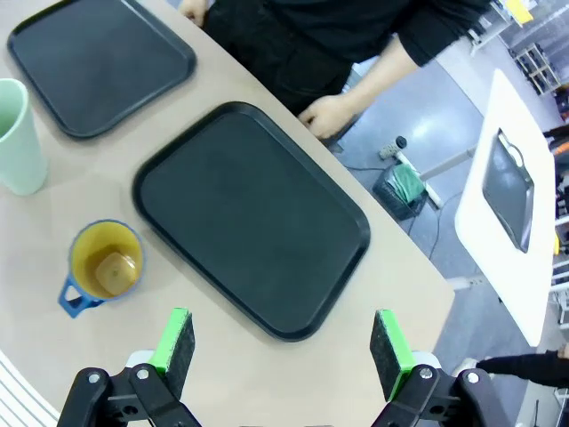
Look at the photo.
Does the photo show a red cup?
No.

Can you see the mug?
Yes.

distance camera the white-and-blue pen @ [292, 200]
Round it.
I don't see a white-and-blue pen.

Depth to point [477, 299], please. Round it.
1.92m.

